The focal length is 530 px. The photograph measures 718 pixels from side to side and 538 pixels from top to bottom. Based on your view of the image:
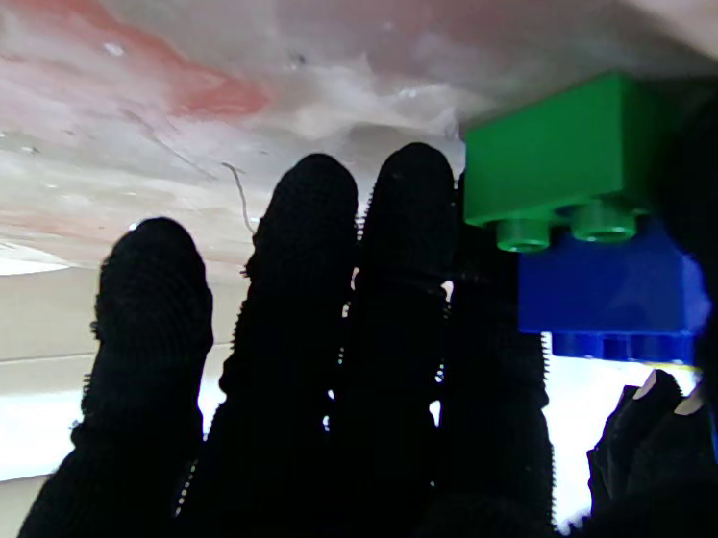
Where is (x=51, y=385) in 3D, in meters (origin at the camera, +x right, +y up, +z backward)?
(-0.215, -0.081, -0.371)

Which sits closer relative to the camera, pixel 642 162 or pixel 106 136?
pixel 642 162

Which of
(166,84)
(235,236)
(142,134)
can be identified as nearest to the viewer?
(166,84)

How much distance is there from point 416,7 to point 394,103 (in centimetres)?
2.8

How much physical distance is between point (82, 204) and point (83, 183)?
0.03 metres

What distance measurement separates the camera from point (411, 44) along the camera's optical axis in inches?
3.01

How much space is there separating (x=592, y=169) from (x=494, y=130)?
21mm

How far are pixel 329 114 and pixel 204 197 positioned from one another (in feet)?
0.28

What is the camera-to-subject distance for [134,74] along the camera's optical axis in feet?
0.30

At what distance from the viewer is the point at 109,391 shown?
0.09 meters

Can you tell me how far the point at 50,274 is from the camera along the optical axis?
38.3 cm

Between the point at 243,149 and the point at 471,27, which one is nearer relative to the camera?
the point at 471,27

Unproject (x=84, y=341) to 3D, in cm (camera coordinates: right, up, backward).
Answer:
(-19.9, -5.2, -38.3)

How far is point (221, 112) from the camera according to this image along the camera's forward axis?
10.5 centimetres

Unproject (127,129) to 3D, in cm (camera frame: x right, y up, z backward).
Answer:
(-5.2, 3.2, -11.7)

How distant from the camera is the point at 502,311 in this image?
10.8cm

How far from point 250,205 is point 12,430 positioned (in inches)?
11.79

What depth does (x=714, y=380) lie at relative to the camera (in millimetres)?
67

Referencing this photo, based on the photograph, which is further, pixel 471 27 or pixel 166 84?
pixel 166 84

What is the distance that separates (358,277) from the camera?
0.335ft

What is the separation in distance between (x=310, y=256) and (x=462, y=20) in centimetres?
4.7

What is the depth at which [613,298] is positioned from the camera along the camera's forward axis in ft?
0.30

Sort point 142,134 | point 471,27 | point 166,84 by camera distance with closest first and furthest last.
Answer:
1. point 471,27
2. point 166,84
3. point 142,134
